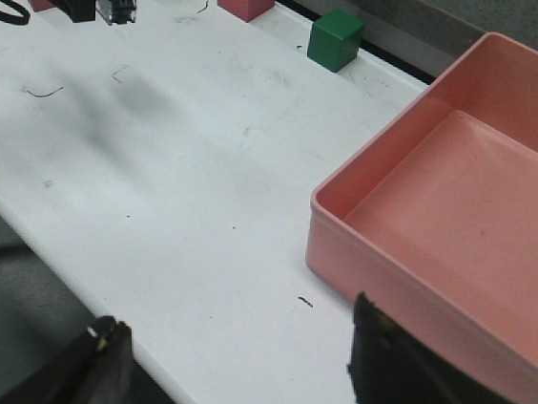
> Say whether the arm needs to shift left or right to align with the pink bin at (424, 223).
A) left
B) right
B)
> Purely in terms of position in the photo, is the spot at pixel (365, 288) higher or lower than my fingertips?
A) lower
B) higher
B)
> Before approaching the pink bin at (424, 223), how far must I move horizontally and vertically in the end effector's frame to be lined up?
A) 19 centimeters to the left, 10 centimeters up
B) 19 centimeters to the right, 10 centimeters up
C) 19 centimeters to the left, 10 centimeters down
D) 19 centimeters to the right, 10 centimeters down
D)
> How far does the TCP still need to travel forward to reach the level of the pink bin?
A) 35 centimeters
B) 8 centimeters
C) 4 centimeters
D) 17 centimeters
A)
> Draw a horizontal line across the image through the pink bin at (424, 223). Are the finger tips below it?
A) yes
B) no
A)
